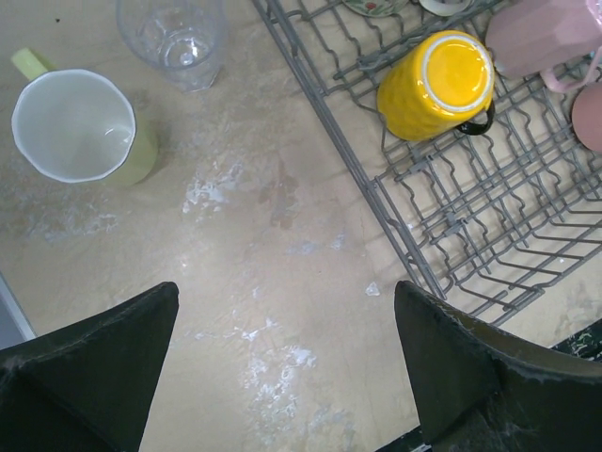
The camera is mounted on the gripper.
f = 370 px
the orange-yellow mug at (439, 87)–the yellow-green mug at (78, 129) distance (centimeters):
33
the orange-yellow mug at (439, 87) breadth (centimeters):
11
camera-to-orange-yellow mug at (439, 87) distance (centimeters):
33
